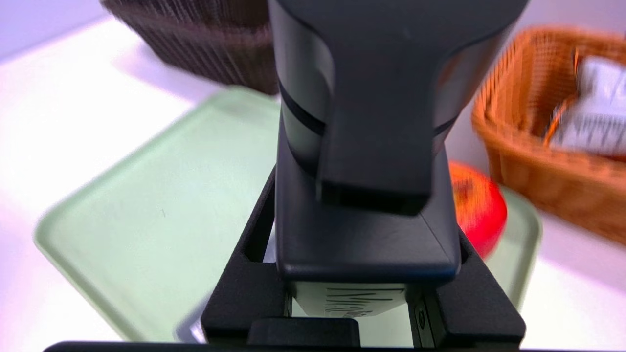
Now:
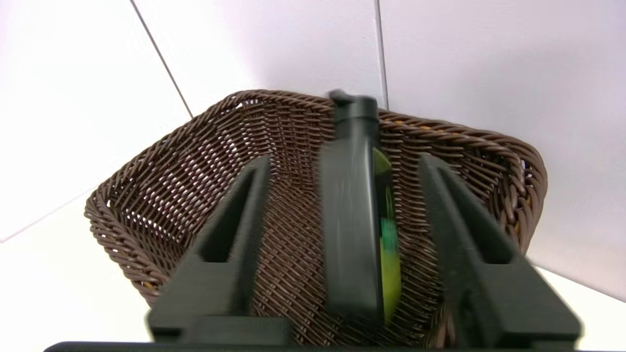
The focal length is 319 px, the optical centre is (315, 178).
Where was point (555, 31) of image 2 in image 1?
out of view
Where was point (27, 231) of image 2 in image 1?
[13, 61]
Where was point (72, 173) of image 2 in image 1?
[45, 20]
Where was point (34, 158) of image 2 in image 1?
out of view
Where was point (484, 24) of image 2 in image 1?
out of view
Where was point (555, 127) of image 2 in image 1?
out of view
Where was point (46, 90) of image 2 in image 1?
out of view
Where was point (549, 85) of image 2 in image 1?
out of view
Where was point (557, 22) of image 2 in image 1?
out of view
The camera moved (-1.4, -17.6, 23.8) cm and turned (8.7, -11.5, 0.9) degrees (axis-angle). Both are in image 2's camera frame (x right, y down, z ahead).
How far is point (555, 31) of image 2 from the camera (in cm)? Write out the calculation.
In image 1: out of view, so can't triangulate
Depth by eye ≈ 15.1 cm
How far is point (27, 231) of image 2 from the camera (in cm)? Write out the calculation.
In image 1: (13, 61)
Lens distortion: small
Corrected for the turn = (13, 61) rotated by (-8.7, 11.5, -0.9) degrees = (123, 129)
Shift in y = 129 - 231 = -102 px
Pixels from centre = 129 - 178 = -49 px
Depth = (focal length × move down - pixels from centre × move ahead) / shift = (319 × (-17.6) - (-49) × 23.8) / (-102) = (-5614.4 - (-1166.2)) / (-102) = -4448.2 / (-102) = 43.6 cm
